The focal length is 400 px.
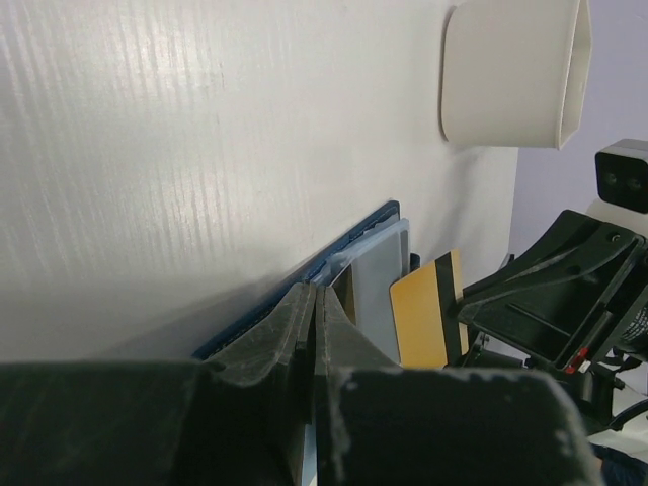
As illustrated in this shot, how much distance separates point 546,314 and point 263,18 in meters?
0.248

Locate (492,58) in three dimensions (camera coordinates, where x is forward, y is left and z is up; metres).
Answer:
(0.252, -0.106, 0.121)

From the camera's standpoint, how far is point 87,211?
9.3 centimetres

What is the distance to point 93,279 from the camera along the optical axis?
97 millimetres

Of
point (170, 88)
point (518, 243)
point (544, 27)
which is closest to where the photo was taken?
point (170, 88)

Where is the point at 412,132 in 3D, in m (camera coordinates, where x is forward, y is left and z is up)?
(0.253, -0.054, 0.073)

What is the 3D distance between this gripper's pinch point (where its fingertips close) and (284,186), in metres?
0.041

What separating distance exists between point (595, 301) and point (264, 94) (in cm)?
24.4

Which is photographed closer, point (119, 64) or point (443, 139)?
point (119, 64)

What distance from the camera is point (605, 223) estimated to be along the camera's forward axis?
0.262 m

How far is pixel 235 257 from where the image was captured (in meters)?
0.137

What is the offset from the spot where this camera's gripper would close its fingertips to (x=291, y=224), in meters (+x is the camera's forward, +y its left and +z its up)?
(0.011, 0.010, 0.025)

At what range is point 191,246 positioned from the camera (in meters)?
0.121

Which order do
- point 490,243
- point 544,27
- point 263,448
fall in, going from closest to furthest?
point 263,448 → point 544,27 → point 490,243

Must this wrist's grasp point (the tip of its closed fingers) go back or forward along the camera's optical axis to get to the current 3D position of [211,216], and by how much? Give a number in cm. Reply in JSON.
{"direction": "back", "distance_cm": 2.4}

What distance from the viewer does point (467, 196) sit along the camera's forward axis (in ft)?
1.291

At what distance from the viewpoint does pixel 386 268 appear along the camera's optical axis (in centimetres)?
22.0

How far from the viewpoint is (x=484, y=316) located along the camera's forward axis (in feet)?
0.855

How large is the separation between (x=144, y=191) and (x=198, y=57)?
0.138 ft

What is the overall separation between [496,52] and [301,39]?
0.162 meters

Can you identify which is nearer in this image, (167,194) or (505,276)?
(167,194)

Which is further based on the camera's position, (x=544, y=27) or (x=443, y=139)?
(x=443, y=139)

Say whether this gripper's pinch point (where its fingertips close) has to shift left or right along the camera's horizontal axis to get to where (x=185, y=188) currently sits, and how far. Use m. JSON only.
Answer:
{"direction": "left", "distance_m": 0.037}

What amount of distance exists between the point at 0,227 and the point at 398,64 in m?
0.202

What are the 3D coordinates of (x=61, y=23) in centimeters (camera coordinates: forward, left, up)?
(8.3, 5.7, 4.7)

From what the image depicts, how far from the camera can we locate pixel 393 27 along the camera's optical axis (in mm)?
209

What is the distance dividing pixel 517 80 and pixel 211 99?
209 millimetres
